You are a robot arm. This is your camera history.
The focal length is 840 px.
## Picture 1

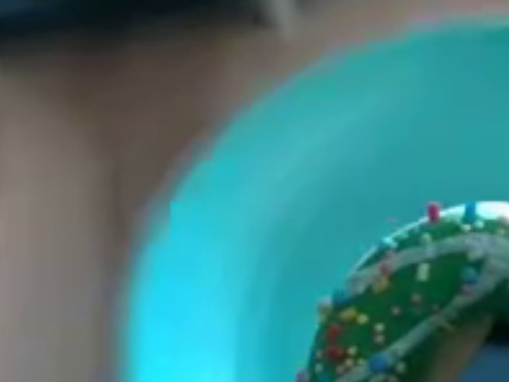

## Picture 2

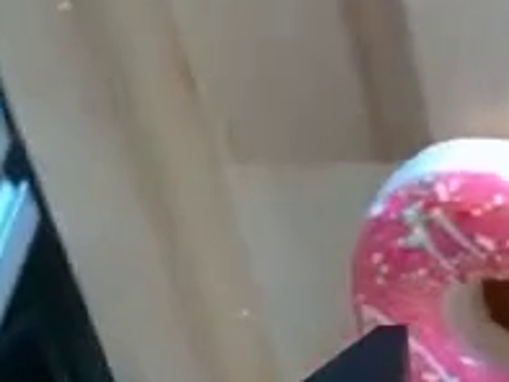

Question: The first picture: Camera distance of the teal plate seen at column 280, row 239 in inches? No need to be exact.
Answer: Close to 9 in.

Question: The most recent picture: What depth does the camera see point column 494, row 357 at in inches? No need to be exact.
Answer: It's roughly 5 in from the lens.

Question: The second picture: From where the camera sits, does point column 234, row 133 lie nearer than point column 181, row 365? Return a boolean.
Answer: True

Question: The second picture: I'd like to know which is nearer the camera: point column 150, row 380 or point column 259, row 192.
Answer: Point column 259, row 192, I think.

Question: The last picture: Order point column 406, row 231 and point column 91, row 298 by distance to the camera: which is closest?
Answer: Point column 406, row 231 is the nearer one.

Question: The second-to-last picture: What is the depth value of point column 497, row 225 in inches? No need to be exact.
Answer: Estimated at 4 in.

